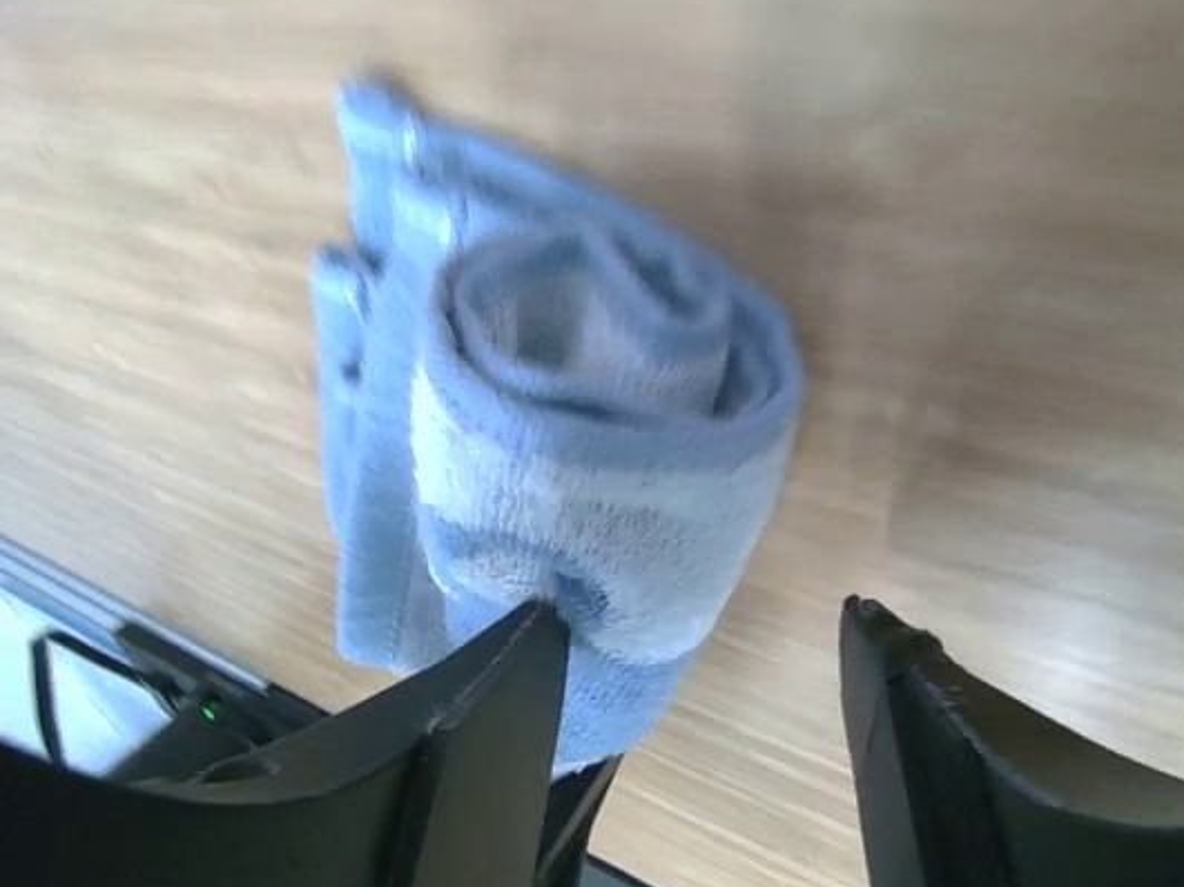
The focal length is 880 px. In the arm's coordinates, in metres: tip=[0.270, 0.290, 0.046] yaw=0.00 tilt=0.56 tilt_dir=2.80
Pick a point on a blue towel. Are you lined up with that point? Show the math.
Blue towel: pixel (563, 397)
Going straight down, the gripper lands at: (700, 608)
Error right in the image ≈ -0.017 m
Error up in the image ≈ 0.041 m
Image right, in the arm's axes = (cos(yaw), sin(yaw)) = (cos(0.00), sin(0.00)) = (1.000, 0.000)
Image up, in the arm's axes = (-sin(yaw), cos(yaw)) = (0.000, 1.000)
Move = error right × image right + error up × image up = -0.017 × (1.000, 0.000) + 0.041 × (0.000, 1.000) = (-0.017, 0.041) m
New position = tip + move = (0.270, 0.290) + (-0.017, 0.041) = (0.253, 0.331) m
Length of the move = √((-0.017)² + 0.041²) = 0.044 m
Lined up (within 0.02 m)? 0.044 ≥ 0.02, so no
